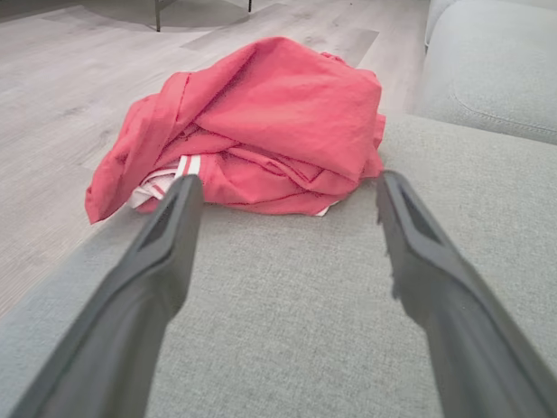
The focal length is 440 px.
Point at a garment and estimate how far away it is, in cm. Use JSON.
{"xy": [260, 124], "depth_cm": 33.1}
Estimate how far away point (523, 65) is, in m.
0.796
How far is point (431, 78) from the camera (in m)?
0.940
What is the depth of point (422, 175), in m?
0.389
